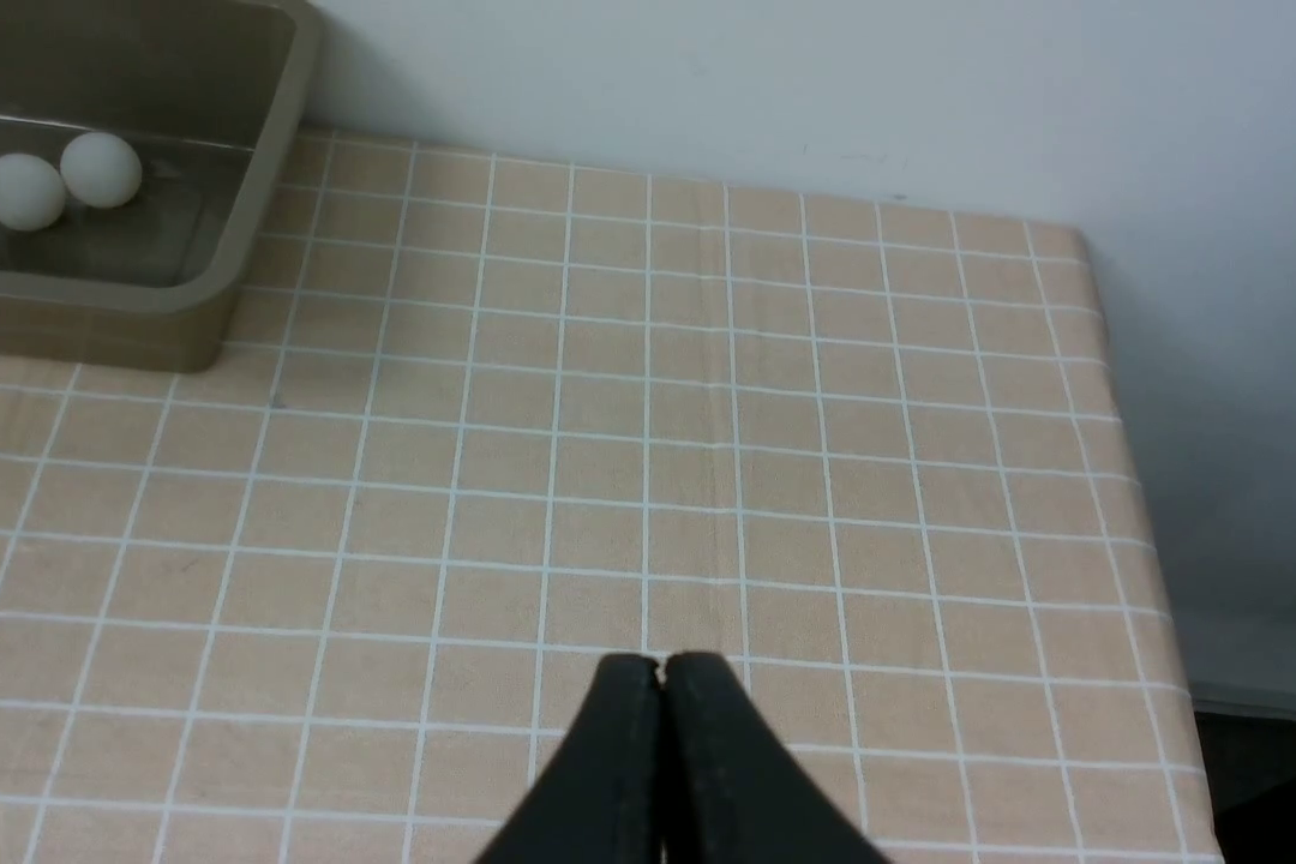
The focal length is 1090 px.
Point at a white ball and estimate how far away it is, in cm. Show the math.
Pixel: (102, 169)
Opposite edges: (75, 196), (127, 144)
Apparent size = √((127 − 75)² + (196 − 144)²) = 74 px
Real size ≈ 3.9 cm
Depth = focal length × real size / apparent size = 1090 × 3.9 / 74 = 57.4 cm
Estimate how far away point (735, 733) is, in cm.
9.5
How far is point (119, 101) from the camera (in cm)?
62.9
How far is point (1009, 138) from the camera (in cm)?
64.9
